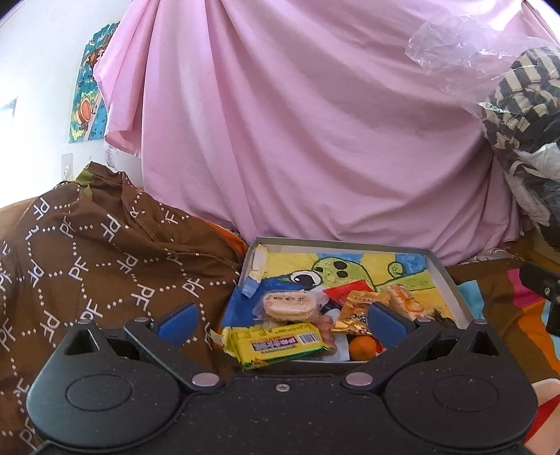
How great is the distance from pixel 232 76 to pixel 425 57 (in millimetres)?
372

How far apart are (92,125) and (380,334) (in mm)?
780

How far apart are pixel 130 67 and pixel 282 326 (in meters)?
0.595

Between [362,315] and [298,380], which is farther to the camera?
[362,315]

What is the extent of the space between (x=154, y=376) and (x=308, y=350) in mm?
236

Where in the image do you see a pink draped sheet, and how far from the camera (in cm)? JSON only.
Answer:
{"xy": [298, 140], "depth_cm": 45.2}

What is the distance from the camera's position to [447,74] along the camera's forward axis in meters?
0.331

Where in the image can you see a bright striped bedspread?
[525, 315]

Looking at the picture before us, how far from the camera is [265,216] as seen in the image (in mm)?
480

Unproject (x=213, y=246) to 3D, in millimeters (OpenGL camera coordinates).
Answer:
(-105, -7, -387)

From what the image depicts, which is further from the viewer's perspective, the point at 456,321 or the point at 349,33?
the point at 349,33

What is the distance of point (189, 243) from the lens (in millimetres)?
369

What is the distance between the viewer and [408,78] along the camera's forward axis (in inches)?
16.33

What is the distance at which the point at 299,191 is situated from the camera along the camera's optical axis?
1.516 feet

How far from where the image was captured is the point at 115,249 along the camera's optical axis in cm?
30.0

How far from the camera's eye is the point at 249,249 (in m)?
0.435

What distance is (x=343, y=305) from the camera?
0.345 metres

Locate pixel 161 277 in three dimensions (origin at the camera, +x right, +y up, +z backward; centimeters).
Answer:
(-16.2, -4.8, -32.2)

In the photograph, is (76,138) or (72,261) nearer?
(72,261)
